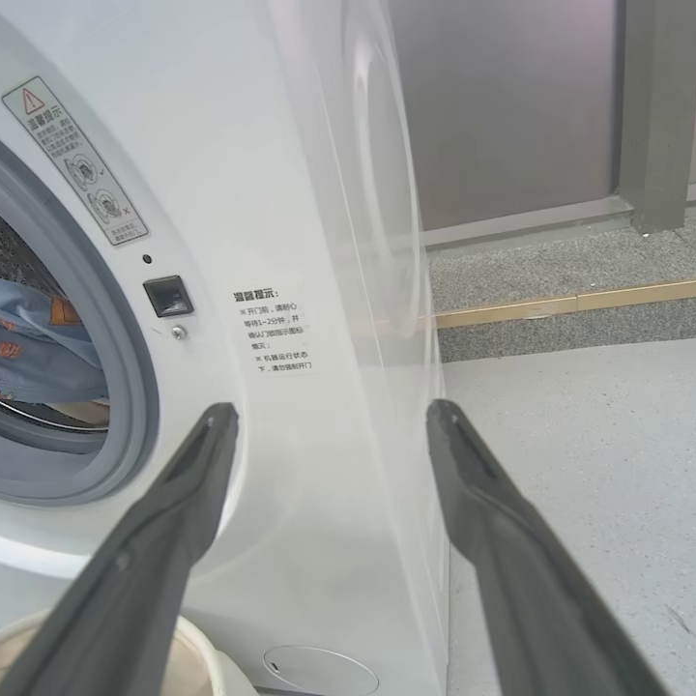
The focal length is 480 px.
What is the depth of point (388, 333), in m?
0.317
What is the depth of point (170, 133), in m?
0.196
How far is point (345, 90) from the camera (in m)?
0.257
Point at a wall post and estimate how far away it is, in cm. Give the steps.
Location: (659, 107)
Edges: (614, 116), (694, 118)
Apparent span = √((694 − 614)² + (118 − 116)²) = 80 px
Physical span ≈ 15.0 cm
Depth = focal length × physical span ÷ apparent span = 480 × 15.0 ÷ 80 = 90.0 cm
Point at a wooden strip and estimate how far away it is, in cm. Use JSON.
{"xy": [685, 287], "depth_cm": 83.2}
